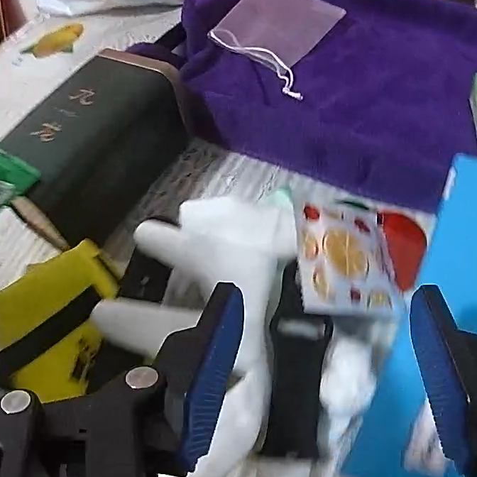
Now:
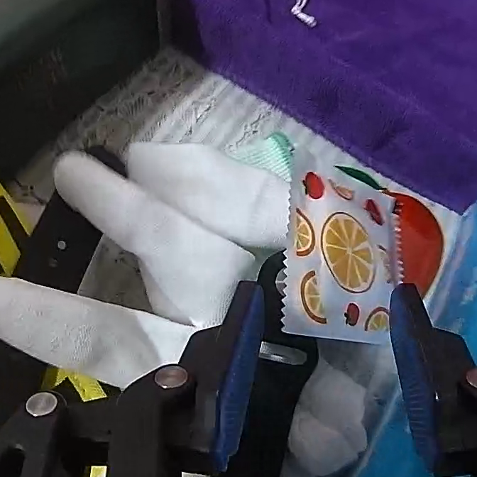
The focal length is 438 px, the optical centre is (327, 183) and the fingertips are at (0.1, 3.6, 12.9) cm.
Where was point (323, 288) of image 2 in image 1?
[329, 279]
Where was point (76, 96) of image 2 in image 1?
[133, 187]
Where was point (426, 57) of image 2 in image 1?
[395, 102]
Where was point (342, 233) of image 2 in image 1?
[338, 242]
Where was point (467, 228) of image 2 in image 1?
[435, 223]
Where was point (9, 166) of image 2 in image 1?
[96, 240]
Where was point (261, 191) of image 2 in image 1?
[278, 221]
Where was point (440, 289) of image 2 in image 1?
[421, 272]
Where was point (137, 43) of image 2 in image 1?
[171, 140]
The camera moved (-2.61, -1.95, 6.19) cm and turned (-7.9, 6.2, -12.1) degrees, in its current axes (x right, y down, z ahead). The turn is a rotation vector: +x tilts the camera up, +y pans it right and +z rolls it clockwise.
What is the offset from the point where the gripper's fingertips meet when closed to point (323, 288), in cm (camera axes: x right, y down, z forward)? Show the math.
In image 1: (329, 279)
Lens distortion: small
Without the rotation = (329, 279) rotated by (7.9, -6.2, 12.1) degrees = (268, 211)
Parallax in y = 211 - 288 = -77 px
Pixels from centre = 211 - 183 = 28 px
Depth = (focal length × move down - pixels from centre × move ahead) / parallax = (438 × (-1.95) - 28 × 6.19) / (-77) = (-854.1 - 173.32) / (-77) = -1027.42 / (-77) = 13.3 cm
Right of the camera = (x - centre x) × depth / focal length = (323 - 327) × 13.3 / 438 = -0.1 cm
Down from the camera = (y - centre y) × depth / focal length = (288 - 183) × 13.3 / 438 = 3.2 cm
From the fingertips = (right, down, depth) - fingertips = (-0.1, 3.2, 13.3) - (0.1, 3.6, 12.9) = (-0.2, -0.4, 0.4) cm
Between the fingers? maybe
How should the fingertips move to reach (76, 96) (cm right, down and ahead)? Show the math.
In image 1: (133, 187)
Lens distortion: too large to triangulate
Depth ≈ 16.8 cm
Right of the camera ≈ -11.1 cm
Down from the camera ≈ -3.8 cm
From the fingertips = (right, down, depth) - fingertips = (-11.1, -3.8, 16.8) - (0.1, 3.6, 12.9) = (-11.2, -7.4, 3.9) cm
Between the fingers? no
